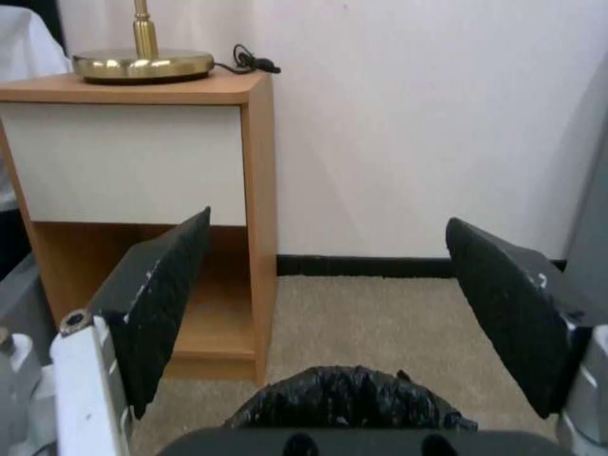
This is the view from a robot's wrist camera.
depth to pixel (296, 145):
31.5 inches
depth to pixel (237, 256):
32.7 inches
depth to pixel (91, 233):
25.3 inches
